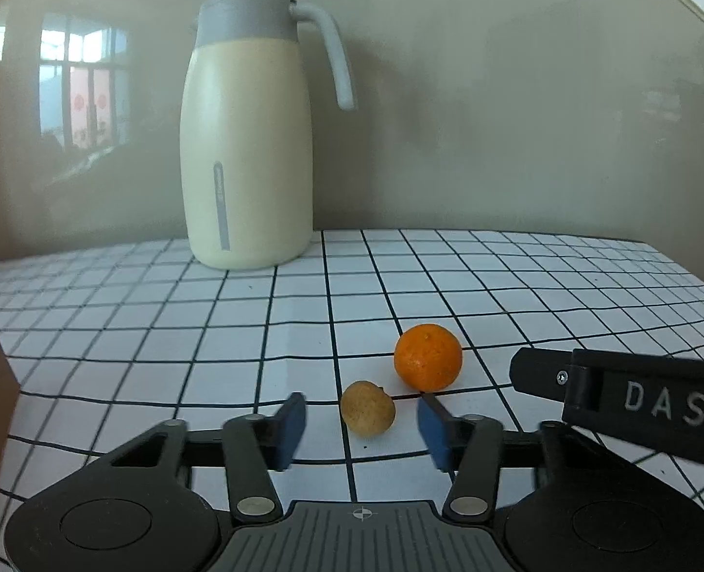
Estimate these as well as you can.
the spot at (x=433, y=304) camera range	0.289 m
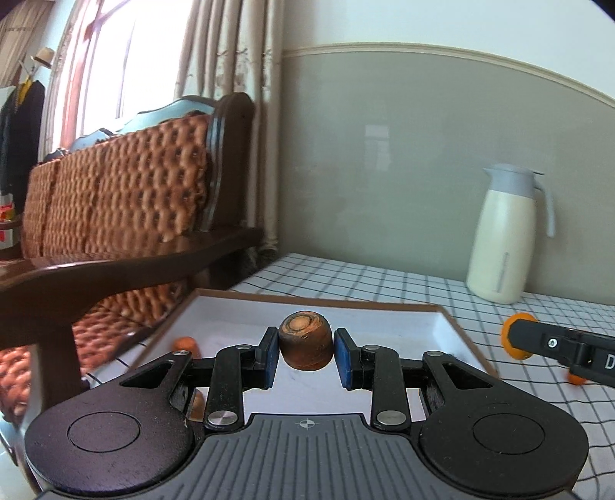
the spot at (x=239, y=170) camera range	0.652 m
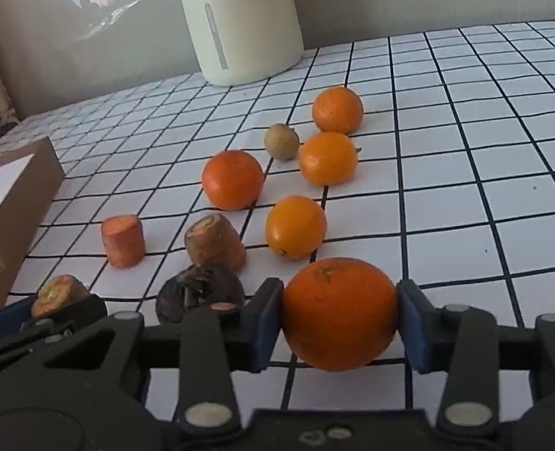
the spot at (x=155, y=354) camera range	0.093 m
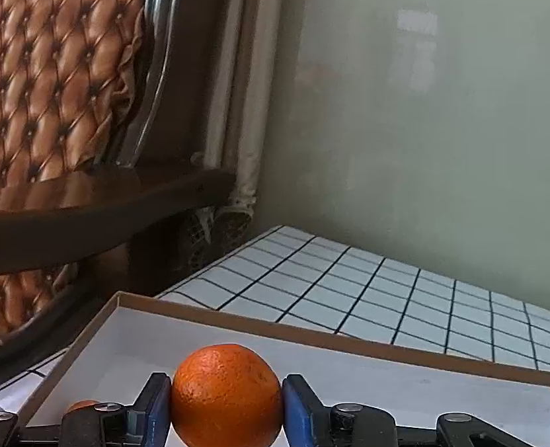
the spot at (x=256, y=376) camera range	0.134 m
